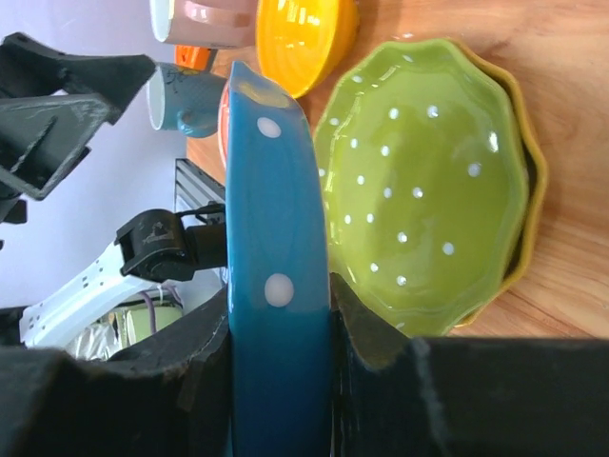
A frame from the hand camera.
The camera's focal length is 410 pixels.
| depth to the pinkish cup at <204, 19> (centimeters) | 39.3 |
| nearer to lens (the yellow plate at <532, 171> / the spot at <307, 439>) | spot at <307, 439> |
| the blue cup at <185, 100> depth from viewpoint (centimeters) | 49.0 |
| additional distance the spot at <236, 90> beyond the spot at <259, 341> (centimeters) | 2.7 |
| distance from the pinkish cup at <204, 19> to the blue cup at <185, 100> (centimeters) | 11.8 |
